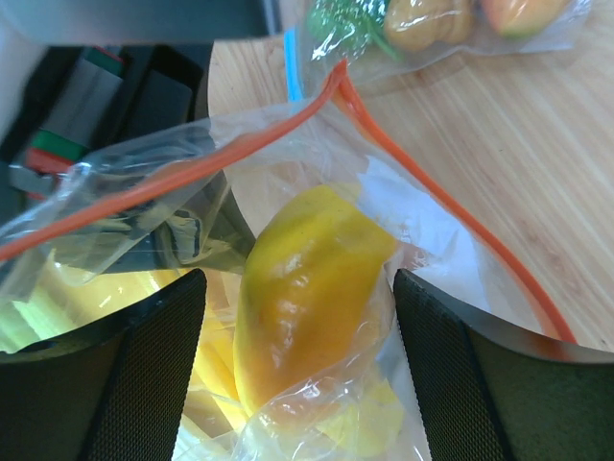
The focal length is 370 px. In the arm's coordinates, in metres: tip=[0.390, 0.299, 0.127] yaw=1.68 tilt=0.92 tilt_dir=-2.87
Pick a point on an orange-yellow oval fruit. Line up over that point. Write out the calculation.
Orange-yellow oval fruit: pixel (314, 263)
Going straight down, the gripper lands at: (300, 279)
Offset right in the picture ≈ 0.008 m
Offset up in the picture ≈ 0.007 m
Picture right, in the arm's axes = (cos(yaw), sin(yaw)) = (cos(1.68), sin(1.68)) = (-0.109, 0.994)
Picture up, in the arm's axes = (-sin(yaw), cos(yaw)) = (-0.994, -0.109)
Move = offset right · picture right + offset up · picture up = 0.008 · (-0.109, 0.994) + 0.007 · (-0.994, -0.109) = (-0.008, 0.007) m
New position = tip + move = (0.390, 0.299) + (-0.008, 0.007) = (0.382, 0.306) m
Distance to move = √((-0.008)² + 0.007²) = 0.011 m
Lined up already (within 0.02 m)? 0.011 < 0.02, so yes
